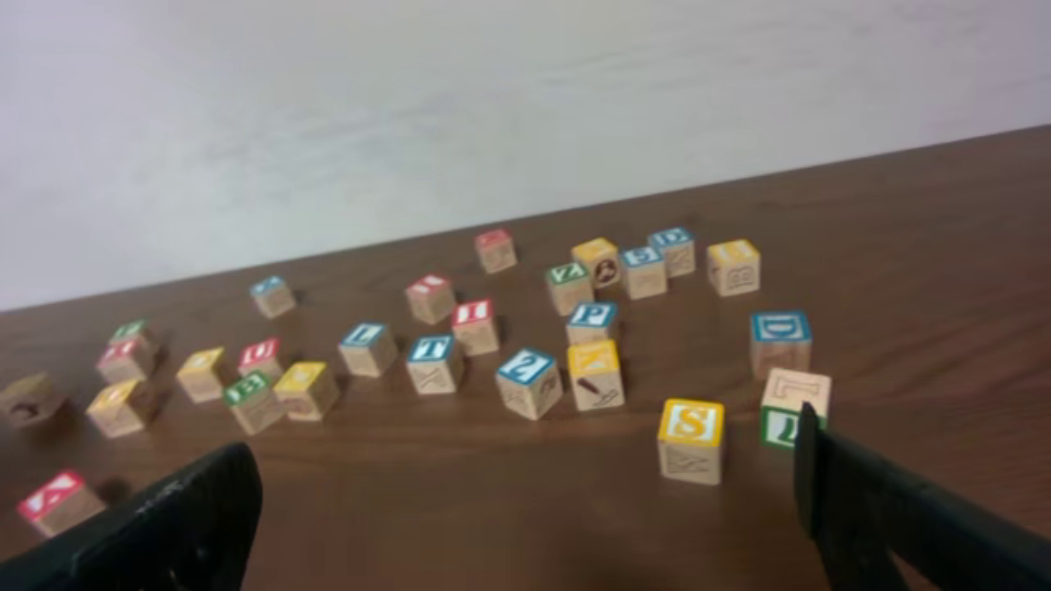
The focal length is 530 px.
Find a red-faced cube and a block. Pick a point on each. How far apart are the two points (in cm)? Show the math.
Red-faced cube: at (472, 319), depth ≈ 40.3 cm
Block: at (695, 419), depth ≈ 27.3 cm
Gap across the image ≈ 13.4 cm
Depth gap = 40.3 - 27.3 = 13.0 cm
Straight-line distance = √(gap across the image² + depth gap²) = √(13.4² + 13.0²) = 18.7 cm
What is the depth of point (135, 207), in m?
0.648
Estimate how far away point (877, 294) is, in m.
0.372
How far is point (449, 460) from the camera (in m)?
0.329
